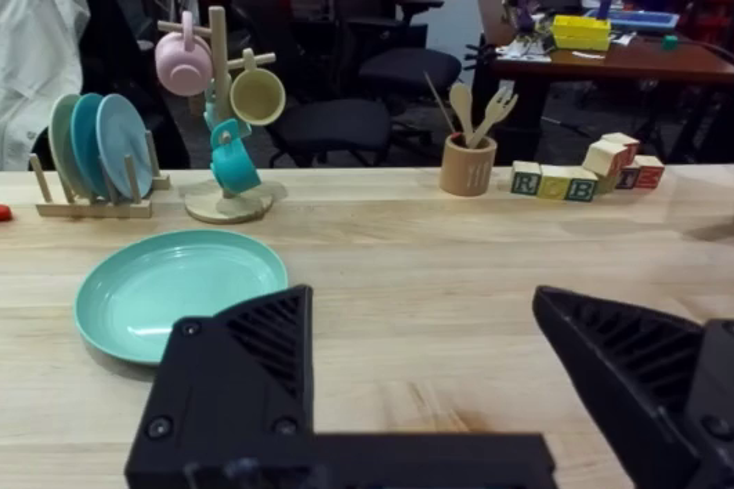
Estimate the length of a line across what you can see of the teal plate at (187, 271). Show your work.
True size ≈ 17.1 cm
Edges: (86, 337), (253, 239)
Apparent size = √((253 − 86)² + (337 − 239)²) = 194 px
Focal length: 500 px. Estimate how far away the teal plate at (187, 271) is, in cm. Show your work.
Depth = focal length × true size ÷ apparent size = 500 × 17.1 ÷ 194 = 44.1 cm
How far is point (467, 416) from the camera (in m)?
0.352
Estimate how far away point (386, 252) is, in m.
0.514
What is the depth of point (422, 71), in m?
2.332
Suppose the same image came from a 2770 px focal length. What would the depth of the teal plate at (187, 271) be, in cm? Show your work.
Depth = focal length × true size ÷ apparent size = 2770 × 17.1 ÷ 194 = 244.2 cm
